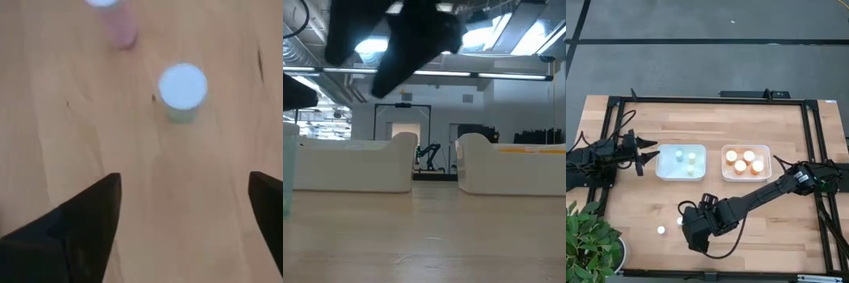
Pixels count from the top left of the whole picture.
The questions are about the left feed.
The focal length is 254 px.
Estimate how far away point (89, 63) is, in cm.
20.5
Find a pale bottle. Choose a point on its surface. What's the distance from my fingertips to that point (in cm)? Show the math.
Where the fingertips would meet: at (188, 184), depth: about 10.9 cm
Pale bottle: at (182, 90), depth: about 13.8 cm
Ahead = object depth - fingertip depth = 13.8 - 10.9 = 2.9 cm
Right of the fingertips: about -0.1 cm
Down from the fingertips: about -4.6 cm
Total distance = sqrt(ahead^2 + right^2 + down^2) = sqrt(2.9^2 + (-0.1)^2 + (-4.6)^2) = 5.4 cm
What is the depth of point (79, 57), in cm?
20.6
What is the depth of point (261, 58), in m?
0.199
